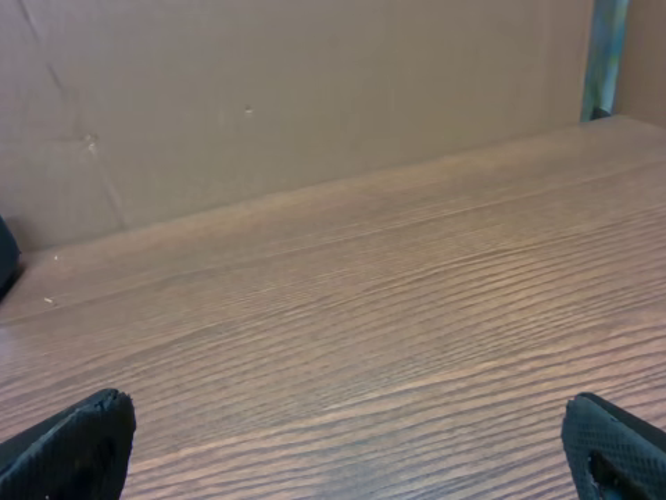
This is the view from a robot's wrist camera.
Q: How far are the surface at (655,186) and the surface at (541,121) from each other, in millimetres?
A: They're about 217 millimetres apart.
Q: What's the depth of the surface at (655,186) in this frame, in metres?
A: About 0.465 metres.
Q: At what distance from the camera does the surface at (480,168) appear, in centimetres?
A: Its depth is about 57.9 centimetres.
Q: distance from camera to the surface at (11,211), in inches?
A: Somewhere near 22.5 inches.
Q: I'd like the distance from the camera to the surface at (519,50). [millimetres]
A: 585 millimetres.
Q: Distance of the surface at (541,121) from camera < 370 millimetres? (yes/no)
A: no
